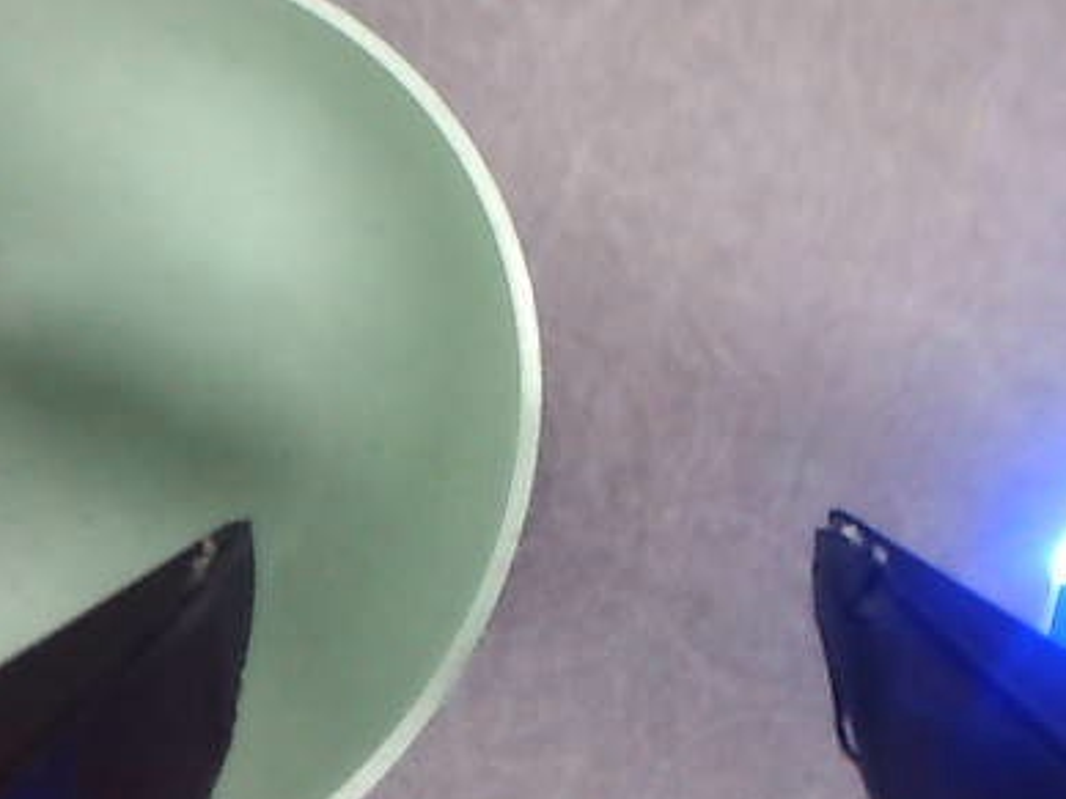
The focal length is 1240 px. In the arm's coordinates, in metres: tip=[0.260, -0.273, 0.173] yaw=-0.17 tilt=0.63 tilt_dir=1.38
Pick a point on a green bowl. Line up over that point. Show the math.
Green bowl: at (50, 391)
Spot straight below the gripper: (527, 608)
Offset right in the image ~ -0.101 m
Offset up in the image ~ 0.045 m
Image right, in the arm's axes = (cos(yaw), sin(yaw)) = (cos(-0.17), sin(-0.17)) = (0.986, -0.169)
Image up, in the arm's axes = (-sin(yaw), cos(yaw)) = (0.169, 0.986)
Move = offset right * image right + offset up * image up = -0.101 * (0.986, -0.169) + 0.045 * (0.169, 0.986) = (-0.092, 0.061) m
Target = tip + move = (0.260, -0.273) + (-0.092, 0.061) = (0.168, -0.212) m
Length of the move = sqrt((-0.092)**2 + 0.061**2) = 0.110 m
Lined up before moving (within 0.02 m)? 0.110 >= 0.02, so no
